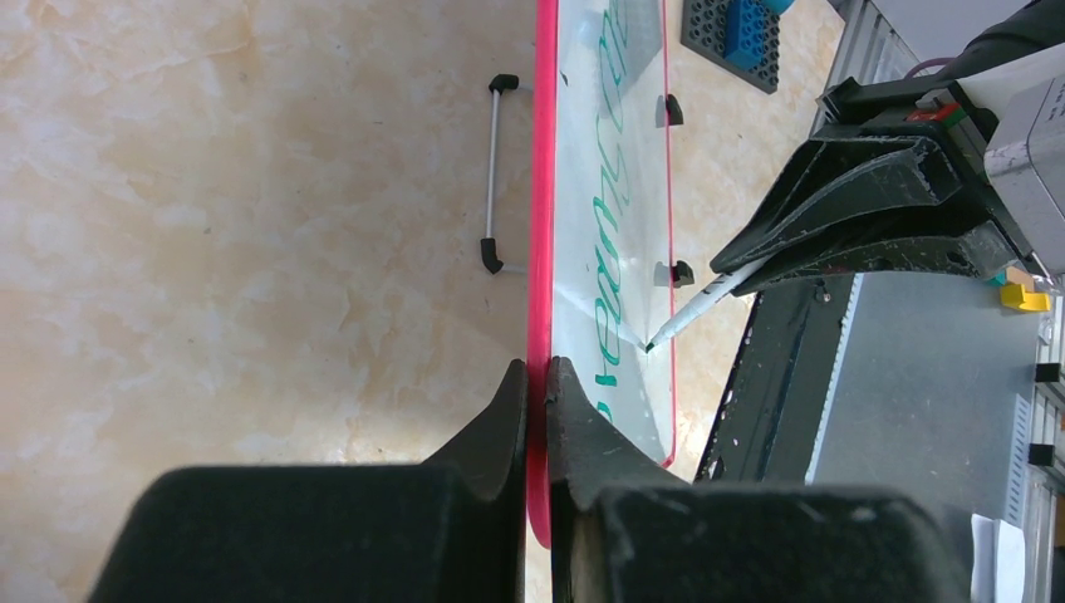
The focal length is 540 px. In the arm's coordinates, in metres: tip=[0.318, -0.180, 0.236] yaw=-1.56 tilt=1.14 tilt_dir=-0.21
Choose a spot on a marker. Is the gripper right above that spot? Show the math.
Marker: pixel (726, 282)
Going straight down, the gripper lands at: (390, 401)
Error right in the picture ≈ 0.140 m
Error up in the picture ≈ 0.059 m
Picture right, in the arm's axes = (cos(yaw), sin(yaw)) = (cos(-1.56), sin(-1.56)) = (0.011, -1.000)
Picture up, in the arm's axes = (-sin(yaw), cos(yaw)) = (1.000, 0.011)
Move = error right · picture right + error up · picture up = 0.140 · (0.011, -1.000) + 0.059 · (1.000, 0.011) = (0.061, -0.139) m
Target = tip + move = (0.318, -0.180) + (0.061, -0.139) = (0.379, -0.319) m
Length of the move = √(0.061² + (-0.139)²) = 0.152 m
Lined up (within 0.02 m)? 0.152 ≥ 0.02, so no
